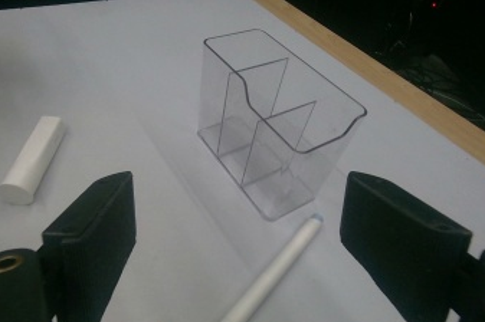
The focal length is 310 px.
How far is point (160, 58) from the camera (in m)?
0.423
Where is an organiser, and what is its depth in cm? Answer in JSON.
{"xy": [289, 155], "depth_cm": 21.3}
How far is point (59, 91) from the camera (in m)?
0.356
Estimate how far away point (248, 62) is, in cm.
28.7
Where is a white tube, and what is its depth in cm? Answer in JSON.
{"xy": [16, 189], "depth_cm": 24.1}
